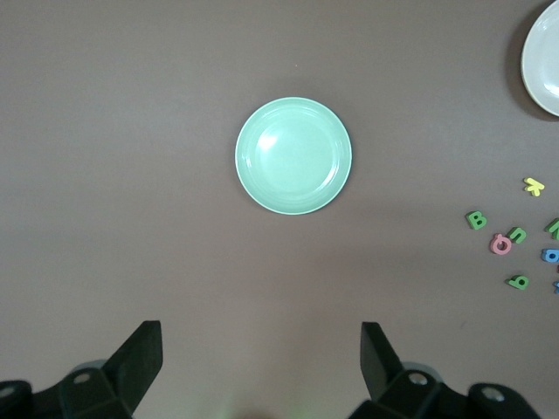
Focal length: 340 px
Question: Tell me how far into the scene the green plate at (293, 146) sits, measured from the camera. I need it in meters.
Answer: ~0.600 m

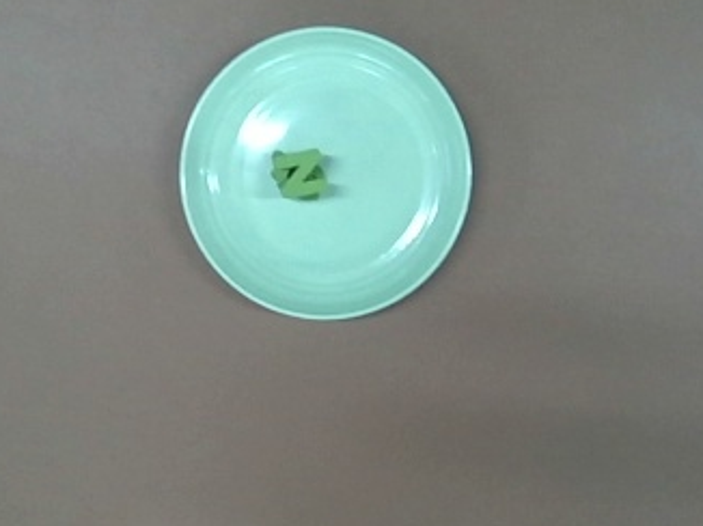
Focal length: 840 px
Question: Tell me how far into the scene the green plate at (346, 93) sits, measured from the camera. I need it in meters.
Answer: ~0.588 m

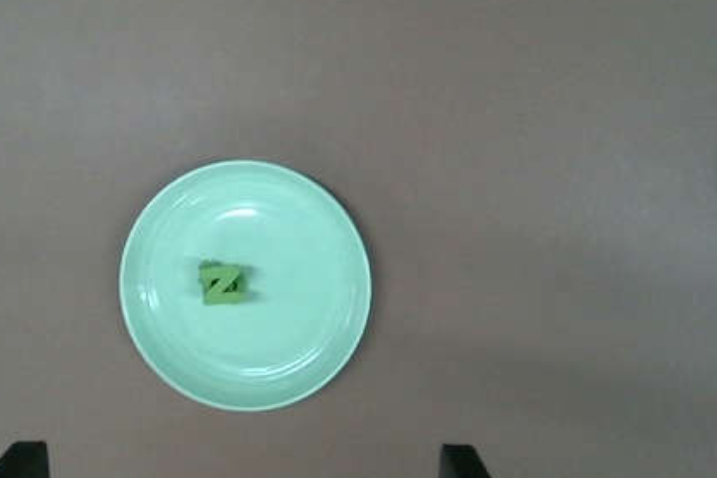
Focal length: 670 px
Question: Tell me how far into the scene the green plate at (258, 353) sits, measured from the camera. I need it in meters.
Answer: ~0.551 m

